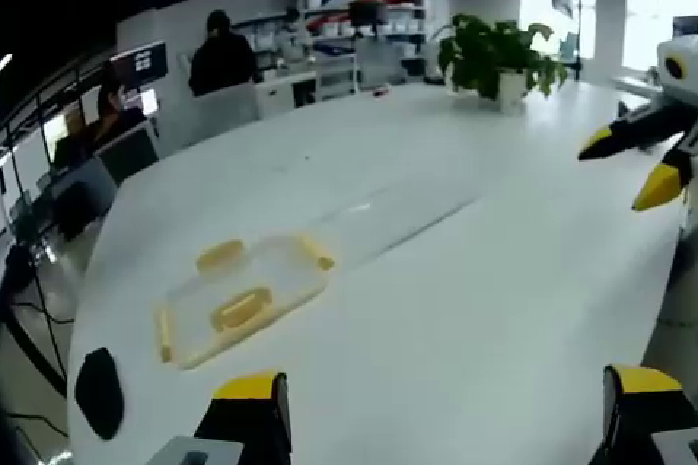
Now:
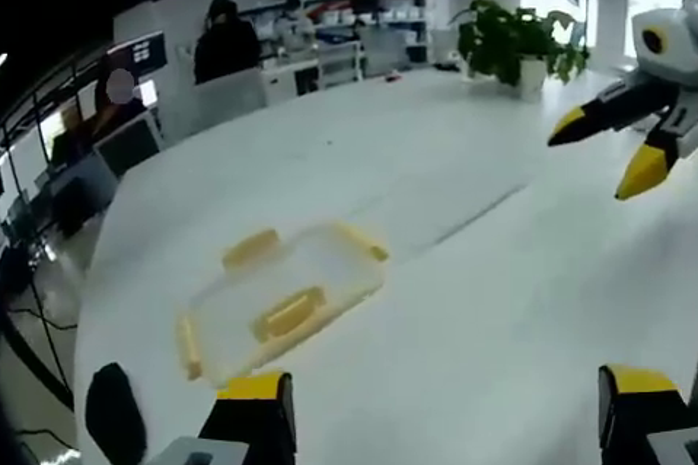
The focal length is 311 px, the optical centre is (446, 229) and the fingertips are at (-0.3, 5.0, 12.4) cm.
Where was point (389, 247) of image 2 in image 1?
[336, 257]
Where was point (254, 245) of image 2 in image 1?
[224, 252]
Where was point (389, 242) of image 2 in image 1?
[340, 252]
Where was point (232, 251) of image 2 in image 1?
[204, 255]
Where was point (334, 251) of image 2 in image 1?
[289, 259]
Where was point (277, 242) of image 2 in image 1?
[242, 250]
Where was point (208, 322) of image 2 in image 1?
[181, 315]
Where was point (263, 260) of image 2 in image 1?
[231, 264]
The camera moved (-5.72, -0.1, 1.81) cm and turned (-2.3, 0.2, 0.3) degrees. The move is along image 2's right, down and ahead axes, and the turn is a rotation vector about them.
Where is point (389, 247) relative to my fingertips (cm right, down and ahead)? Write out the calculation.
Match in image 1: (336, 257)
Lens distortion: too large to triangulate
Estimated depth ≈ 28.2 cm
Right of the camera = (x - centre x) × depth / focal length = (389 - 446) × 28.2 / 311 = -5.2 cm
Down from the camera = (y - centre y) × depth / focal length = (247 - 229) × 28.2 / 311 = 1.6 cm
From the fingertips = (right, down, depth) - fingertips = (-5.2, 1.6, 28.2) - (-0.3, 5.0, 12.4) = (-4.9, -3.4, 15.8) cm
Between the fingers? no
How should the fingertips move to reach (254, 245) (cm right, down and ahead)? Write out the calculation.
Match in image 1: (224, 252)
Lens distortion: too large to triangulate
Estimated depth ≈ 23.5 cm
Right of the camera ≈ -16.9 cm
Down from the camera ≈ 1.4 cm
From the fingertips = (right, down, depth) - fingertips = (-16.9, 1.4, 23.5) - (-0.3, 5.0, 12.4) = (-16.6, -3.6, 11.1) cm
Between the fingers? no
